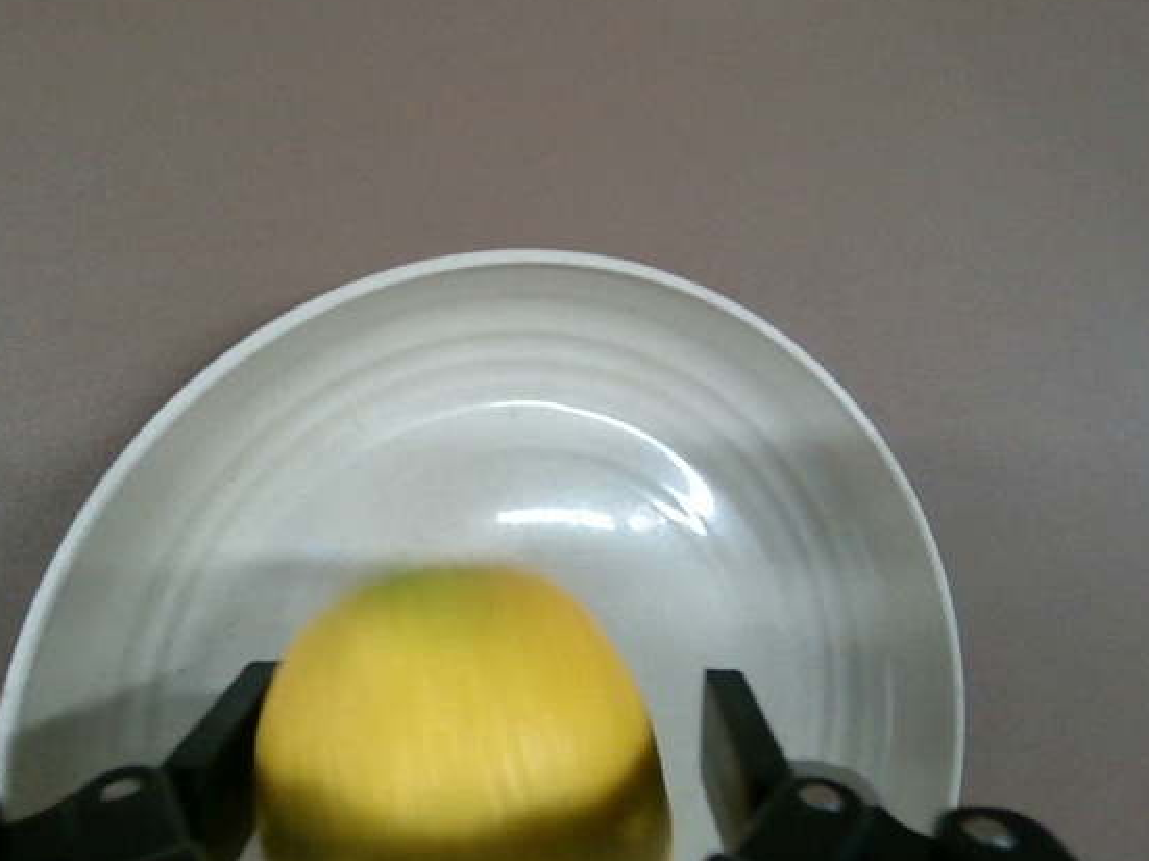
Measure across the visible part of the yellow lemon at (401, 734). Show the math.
Real size ≈ 6.6 cm
Edge pixels: (255, 734), (653, 734)
Apparent size = 653 − 255 = 398 px
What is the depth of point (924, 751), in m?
0.186
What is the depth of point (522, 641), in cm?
13.2
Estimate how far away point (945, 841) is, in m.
0.100
